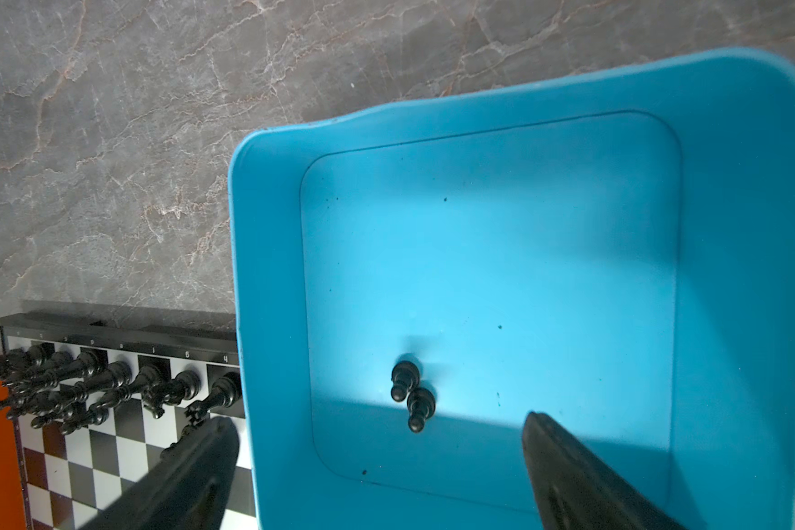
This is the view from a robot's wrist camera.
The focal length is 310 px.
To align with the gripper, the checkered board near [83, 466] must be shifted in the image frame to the right.
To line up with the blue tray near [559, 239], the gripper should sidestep right.
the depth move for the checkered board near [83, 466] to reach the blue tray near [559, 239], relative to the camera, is closer
